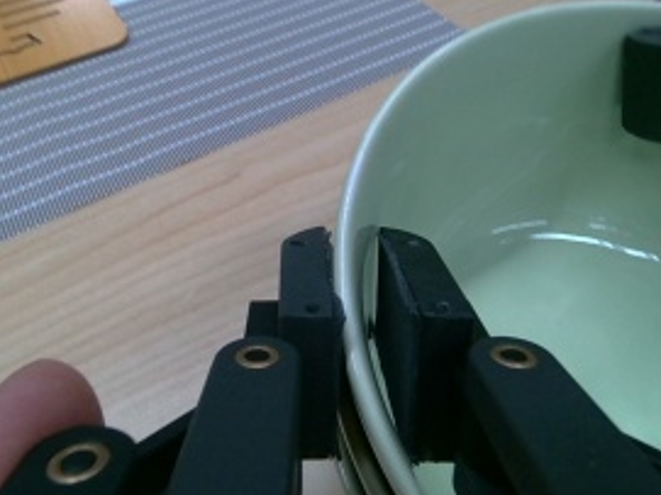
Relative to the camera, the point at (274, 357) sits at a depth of 2.7 inches.
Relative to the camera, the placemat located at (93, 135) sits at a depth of 10.0 inches.
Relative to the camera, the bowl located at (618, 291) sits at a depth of 6.7 inches.
